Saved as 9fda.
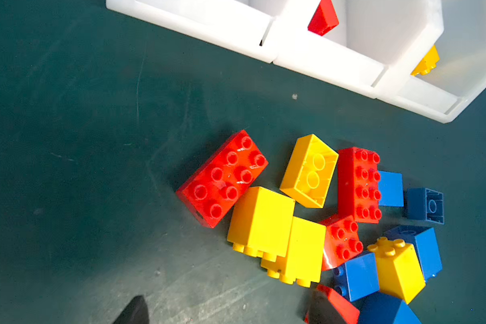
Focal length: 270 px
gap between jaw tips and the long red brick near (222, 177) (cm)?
Roughly 9.1 centimetres.
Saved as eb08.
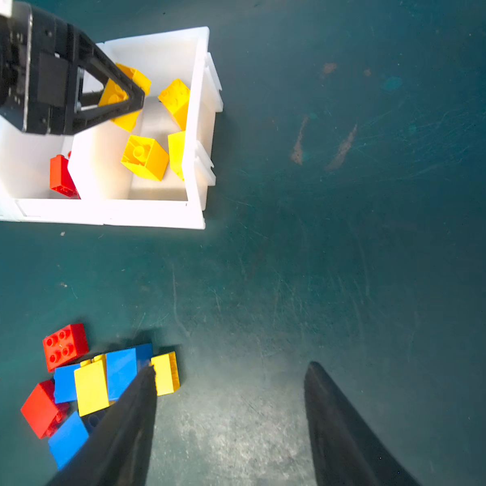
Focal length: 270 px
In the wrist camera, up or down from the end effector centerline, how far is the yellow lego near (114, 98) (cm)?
Just 7.4 centimetres up.
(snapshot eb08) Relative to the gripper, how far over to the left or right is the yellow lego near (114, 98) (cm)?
Something like 9.2 centimetres to the left.
